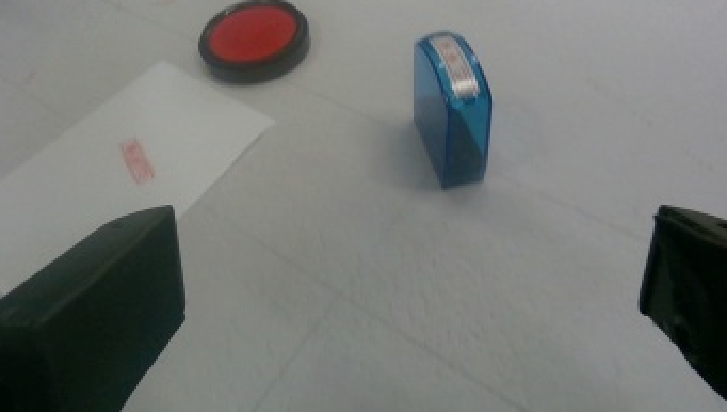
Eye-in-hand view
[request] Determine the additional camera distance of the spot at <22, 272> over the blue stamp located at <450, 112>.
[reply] It's 39 mm farther away.
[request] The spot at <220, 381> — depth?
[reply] 186 mm, roughly.
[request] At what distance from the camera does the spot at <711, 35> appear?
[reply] Maybe 266 mm.
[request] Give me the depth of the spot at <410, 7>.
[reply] Looks like 306 mm.
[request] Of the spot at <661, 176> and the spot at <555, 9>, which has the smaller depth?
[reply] The spot at <661, 176> is closer.
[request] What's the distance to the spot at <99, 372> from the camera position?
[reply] Depth: 66 mm.
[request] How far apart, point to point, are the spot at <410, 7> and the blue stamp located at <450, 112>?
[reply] My estimate is 155 mm.
